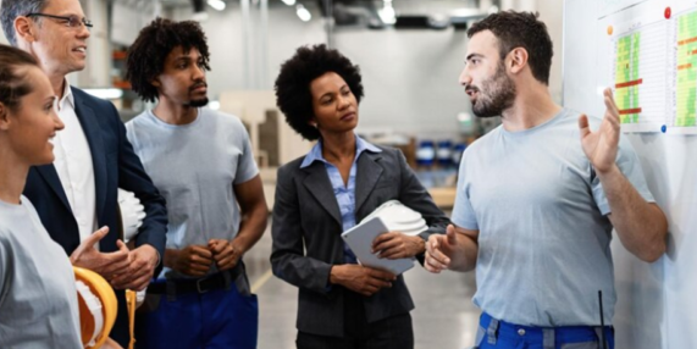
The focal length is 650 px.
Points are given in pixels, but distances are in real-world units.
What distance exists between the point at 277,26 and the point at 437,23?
399 centimetres

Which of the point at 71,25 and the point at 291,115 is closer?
the point at 71,25

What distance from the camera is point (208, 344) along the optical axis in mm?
2266

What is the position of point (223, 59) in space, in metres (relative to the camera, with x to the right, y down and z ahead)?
(-3.05, -2.82, 15.80)

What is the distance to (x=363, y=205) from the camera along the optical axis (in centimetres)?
217

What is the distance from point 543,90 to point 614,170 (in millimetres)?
388

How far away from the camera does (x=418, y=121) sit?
50.0 ft

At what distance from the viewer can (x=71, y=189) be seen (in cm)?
177

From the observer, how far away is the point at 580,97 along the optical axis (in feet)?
7.24

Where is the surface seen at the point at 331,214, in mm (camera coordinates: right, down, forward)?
(-57, 132, 2157)

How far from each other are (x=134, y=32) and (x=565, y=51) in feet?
44.6

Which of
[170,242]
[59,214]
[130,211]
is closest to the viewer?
[59,214]

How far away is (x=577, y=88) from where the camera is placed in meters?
2.22

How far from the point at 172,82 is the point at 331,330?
1.05 metres

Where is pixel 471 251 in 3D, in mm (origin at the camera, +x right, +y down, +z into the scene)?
(367, 231, 1952)

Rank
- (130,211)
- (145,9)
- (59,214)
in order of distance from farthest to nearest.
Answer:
1. (145,9)
2. (130,211)
3. (59,214)

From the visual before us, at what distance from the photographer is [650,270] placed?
5.80 ft

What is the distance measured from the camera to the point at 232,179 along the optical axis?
244 cm

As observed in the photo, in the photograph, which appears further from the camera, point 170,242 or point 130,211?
point 170,242

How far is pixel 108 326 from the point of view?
1457 mm

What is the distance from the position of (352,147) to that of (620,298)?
3.26 ft

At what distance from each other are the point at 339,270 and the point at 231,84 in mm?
14270

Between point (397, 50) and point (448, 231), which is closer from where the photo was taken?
point (448, 231)
